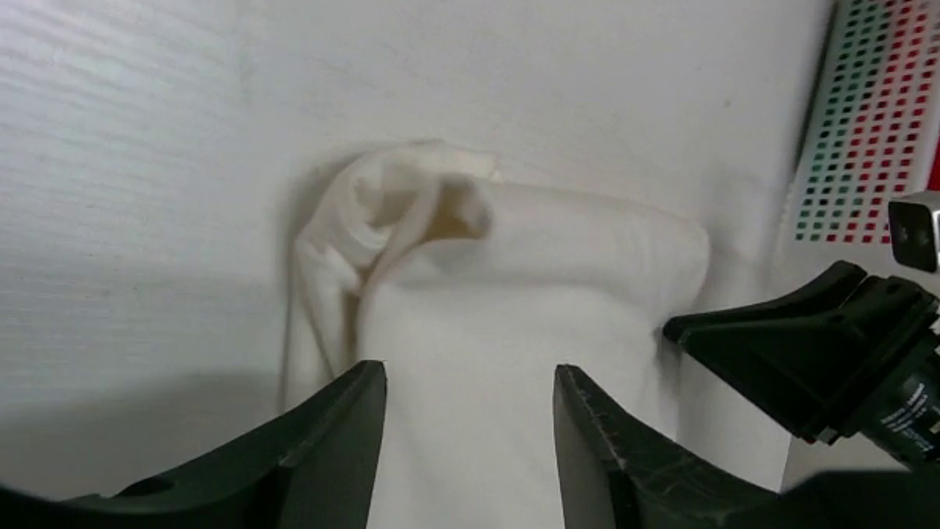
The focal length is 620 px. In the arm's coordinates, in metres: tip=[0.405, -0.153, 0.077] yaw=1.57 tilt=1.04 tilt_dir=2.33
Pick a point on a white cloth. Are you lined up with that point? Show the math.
White cloth: pixel (466, 279)
Going straight down, the gripper lands at: (305, 328)
Error right in the picture ≈ 0.062 m
Error up in the picture ≈ 0.007 m
Picture right, in the arm's axes = (cos(yaw), sin(yaw)) = (cos(1.57), sin(1.57)) = (0.001, 1.000)
Picture up, in the arm's axes = (-sin(yaw), cos(yaw)) = (-1.000, 0.001)
Move = error right * picture right + error up * picture up = 0.062 * (0.001, 1.000) + 0.007 * (-1.000, 0.001) = (-0.007, 0.062) m
New position = tip + move = (0.405, -0.153) + (-0.007, 0.062) = (0.398, -0.091) m
Length of the move = sqrt((-0.007)^2 + 0.062^2) = 0.062 m
Lined up (within 0.02 m)? 0.062 >= 0.02, so no
